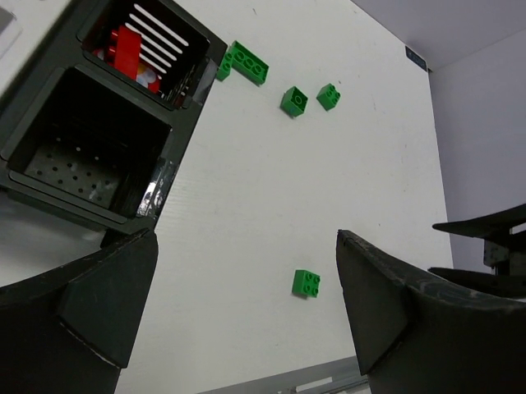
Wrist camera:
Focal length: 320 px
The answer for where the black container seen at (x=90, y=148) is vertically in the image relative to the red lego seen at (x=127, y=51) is down.
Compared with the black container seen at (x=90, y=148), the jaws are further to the right in the image.
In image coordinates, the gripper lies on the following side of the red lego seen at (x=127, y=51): right.
